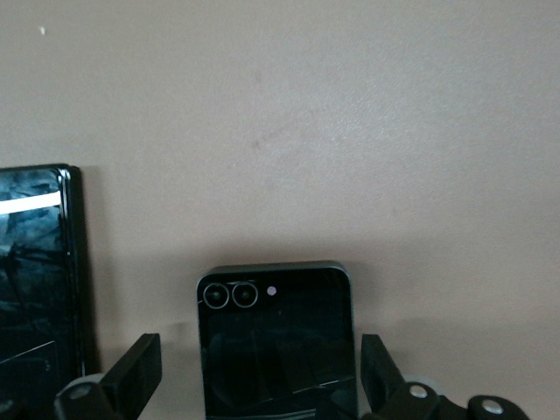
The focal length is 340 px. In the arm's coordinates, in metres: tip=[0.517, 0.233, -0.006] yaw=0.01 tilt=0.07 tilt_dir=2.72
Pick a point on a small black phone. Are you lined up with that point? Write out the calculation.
Small black phone: at (276, 340)
Going straight down, the gripper lands at: (261, 342)
Gap right in the image ≈ 0.008 m
Gap up in the image ≈ 0.006 m
Image right, in the arm's axes = (cos(yaw), sin(yaw)) = (cos(0.01), sin(0.01)) = (1.000, 0.010)
Image up, in the arm's axes = (-sin(yaw), cos(yaw)) = (-0.010, 1.000)
Move = gap right × image right + gap up × image up = 0.008 × (1.000, 0.010) + 0.006 × (-0.010, 1.000) = (0.008, 0.006) m
New position = tip + move = (0.517, 0.233) + (0.008, 0.006) = (0.525, 0.239) m
Length of the move = √(0.008² + 0.006²) = 0.010 m
Lined up (within 0.02 m)? 0.010 < 0.02, so yes
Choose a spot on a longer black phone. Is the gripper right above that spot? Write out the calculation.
Longer black phone: at (39, 271)
Going straight down, the gripper lands at: (261, 342)
Gap right in the image ≈ -0.105 m
Gap up in the image ≈ 0.037 m
Image right, in the arm's axes = (cos(yaw), sin(yaw)) = (cos(0.01), sin(0.01)) = (1.000, 0.010)
Image up, in the arm's axes = (-sin(yaw), cos(yaw)) = (-0.010, 1.000)
Move = gap right × image right + gap up × image up = -0.105 × (1.000, 0.010) + 0.037 × (-0.010, 1.000) = (-0.105, 0.036) m
New position = tip + move = (0.517, 0.233) + (-0.105, 0.036) = (0.412, 0.269) m
Length of the move = √((-0.105)² + 0.036²) = 0.111 m
Lined up (within 0.02 m)? 0.111 ≥ 0.02, so no
